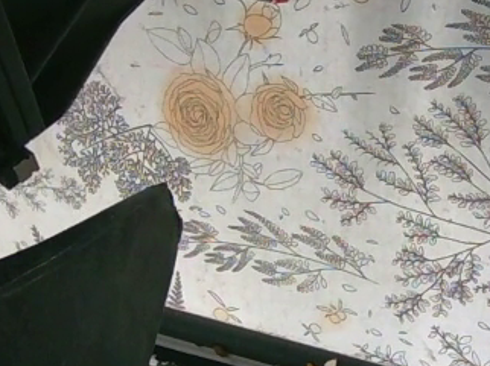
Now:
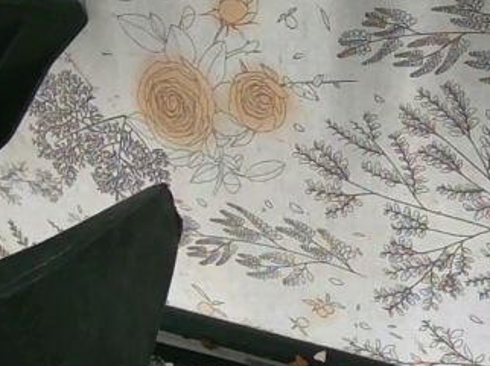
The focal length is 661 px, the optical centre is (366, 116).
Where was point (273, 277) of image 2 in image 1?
[287, 283]
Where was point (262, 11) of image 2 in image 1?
[285, 26]
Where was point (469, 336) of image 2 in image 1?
[477, 342]
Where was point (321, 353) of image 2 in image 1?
[332, 360]
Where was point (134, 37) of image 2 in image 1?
[162, 50]
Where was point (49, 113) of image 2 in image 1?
[77, 122]
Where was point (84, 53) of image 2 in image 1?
[113, 64]
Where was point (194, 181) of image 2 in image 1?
[213, 189]
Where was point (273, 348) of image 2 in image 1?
[285, 356]
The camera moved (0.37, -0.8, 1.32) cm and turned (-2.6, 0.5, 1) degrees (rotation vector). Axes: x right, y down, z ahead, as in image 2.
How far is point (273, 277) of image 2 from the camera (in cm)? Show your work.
In image 1: (287, 283)
Lens distortion: small
Without the rotation = (287, 283) rotated by (2.6, -0.5, -1) degrees = (285, 253)
Parallax in y = 253 - 277 = -24 px
Pixels from centre = 253 - 116 = 137 px
Depth = (focal length * move down - pixels from centre * move ahead) / parallax = (661 * (-0.8) - 137 * 1.32) / (-24) = (-528.8 - 180.84) / (-24) = -709.64 / (-24) = 29.6 cm
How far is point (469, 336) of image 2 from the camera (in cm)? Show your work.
In image 1: (477, 342)
Lens distortion: small
Without the rotation = (477, 342) rotated by (2.6, -0.5, -1) degrees = (473, 307)
Parallax in y = 307 - 336 = -29 px
Pixels from centre = 307 - 116 = 191 px
Depth = (focal length * move down - pixels from centre * move ahead) / parallax = (661 * (-0.8) - 191 * 1.32) / (-29) = (-528.8 - 252.12) / (-29) = -780.92 / (-29) = 26.9 cm
